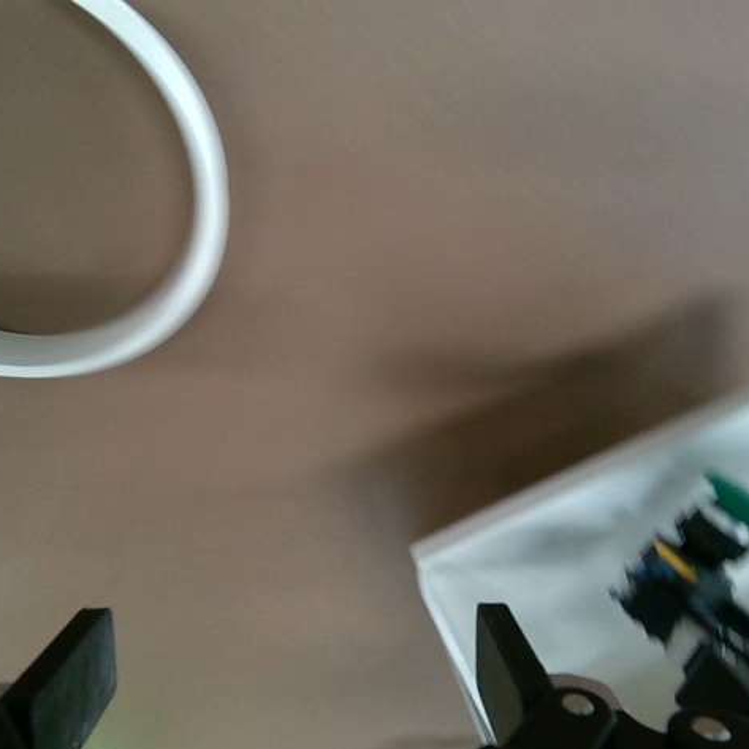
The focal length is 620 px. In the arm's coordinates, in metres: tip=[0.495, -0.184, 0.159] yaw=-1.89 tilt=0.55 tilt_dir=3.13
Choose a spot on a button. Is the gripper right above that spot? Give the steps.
Button: pixel (741, 504)
Where the gripper would land: (251, 321)
Offset right in the image: about 0.224 m
Offset up in the image: about -0.075 m
Image right, in the arm's axes = (cos(yaw), sin(yaw)) = (cos(-1.89), sin(-1.89)) = (-0.314, -0.949)
Image up, in the arm's axes = (-sin(yaw), cos(yaw)) = (0.949, -0.314)
Move = offset right * image right + offset up * image up = 0.224 * (-0.314, -0.949) + (-0.075) * (0.949, -0.314) = (-0.142, -0.189) m
New position = tip + move = (0.495, -0.184) + (-0.142, -0.189) = (0.353, -0.373) m
Length of the move = sqrt((-0.142)^2 + (-0.189)^2) = 0.236 m
Lined up (within 0.02 m)? 0.236 >= 0.02, so no
